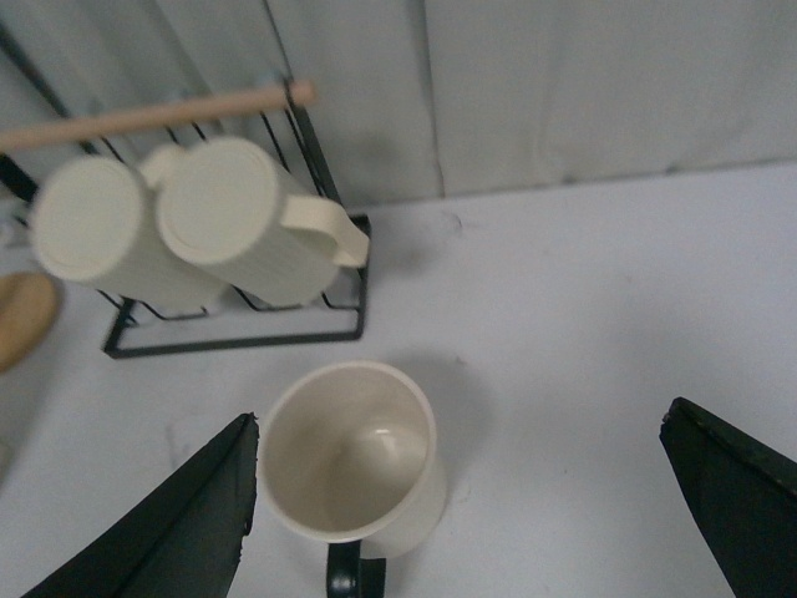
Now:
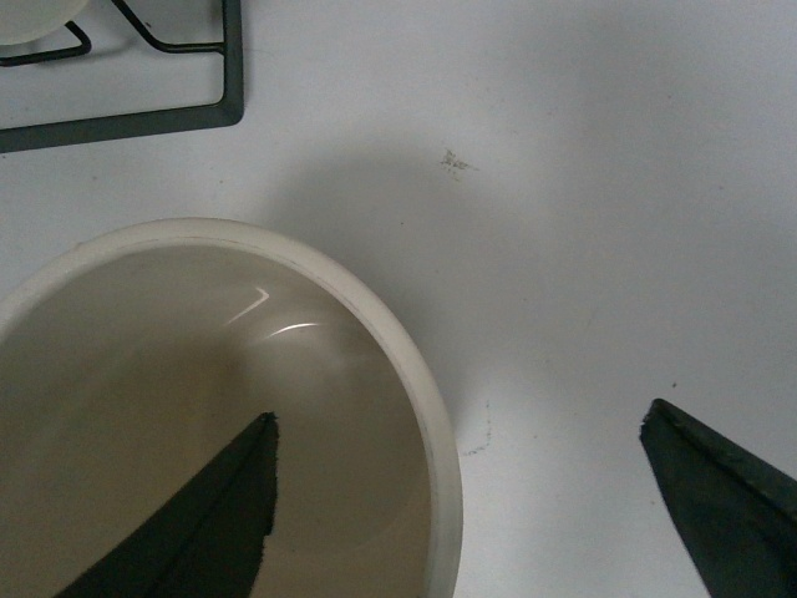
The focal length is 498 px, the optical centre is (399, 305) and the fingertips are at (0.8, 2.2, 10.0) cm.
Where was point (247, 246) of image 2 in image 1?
[378, 367]
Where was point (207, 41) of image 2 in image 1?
[349, 305]
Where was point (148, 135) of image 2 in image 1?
[315, 344]
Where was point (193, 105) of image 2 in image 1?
[339, 332]
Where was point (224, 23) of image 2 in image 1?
[360, 297]
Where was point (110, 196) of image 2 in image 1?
[293, 370]
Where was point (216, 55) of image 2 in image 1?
[353, 311]
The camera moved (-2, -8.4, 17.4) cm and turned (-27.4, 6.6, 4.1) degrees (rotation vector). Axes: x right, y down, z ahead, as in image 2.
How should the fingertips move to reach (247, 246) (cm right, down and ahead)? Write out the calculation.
Match in image 1: (378, 367)
Lens distortion: small
Corrected for the turn = (378, 367) rotated by (27.4, -6.6, -4.1) degrees = (312, 124)
Disparity in y = 124 − 246 = -122 px
Pixels from centre = 124 − 305 = -181 px
Depth = (focal length × move down − pixels from centre × move ahead) / disparity = (498 × (-8.4) − (-181) × 17.4) / (-122) = (-4183.2 − (-3149.4)) / (-122) = -1033.8 / (-122) = 8.5 cm
Right of the camera = (x − centre x) × depth / focal length = (247 − 399) × 8.5 / 498 = -2.6 cm
Down from the camera = (y − centre y) × depth / focal length = (246 − 305) × 8.5 / 498 = -1.0 cm
Offset = (right, down, depth) − fingertips = (-2.6, -1.0, 8.5) − (0.8, 2.2, 10.0) = (-3.4, -3.2, -1.5) cm
If I closed now, would that point be between the fingertips? no
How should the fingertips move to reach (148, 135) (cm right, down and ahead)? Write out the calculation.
Match in image 1: (315, 344)
Lens distortion: small
Corrected for the turn = (315, 344) rotated by (27.4, -6.6, -4.1) degrees = (238, 101)
Disparity in x = 238 − 148 = 90 px
Pixels from centre = 238 − 399 = -161 px
Depth = (focal length × move right − pixels from centre × move ahead) / disparity = (498 × (-2) − (-161) × 17.4) / 90 = (-996 − (-2801.4)) / 90 = 1805.4 / 90 = 20.1 cm
Right of the camera = (x − centre x) × depth / focal length = (148 − 399) × 20.1 / 498 = -10.1 cm
Down from the camera = (y − centre y) × depth / focal length = (135 − 305) × 20.1 / 498 = -6.9 cm
Offset = (right, down, depth) − fingertips = (-10.1, -6.9, 20.1) − (0.8, 2.2, 10.0) = (-10.9, -9.1, 10.1) cm
If I closed now, would that point be between the fingertips? no
